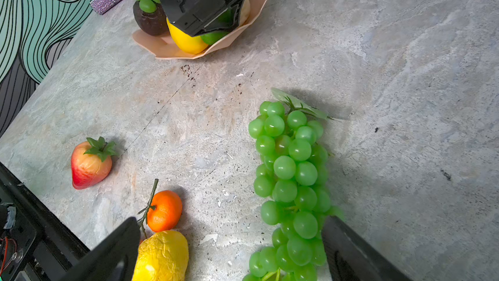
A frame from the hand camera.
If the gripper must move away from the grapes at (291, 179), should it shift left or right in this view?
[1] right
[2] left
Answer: 2
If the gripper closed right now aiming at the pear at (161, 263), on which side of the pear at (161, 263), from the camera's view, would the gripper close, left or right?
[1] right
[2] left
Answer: 1
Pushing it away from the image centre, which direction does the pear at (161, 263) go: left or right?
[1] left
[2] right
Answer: 1
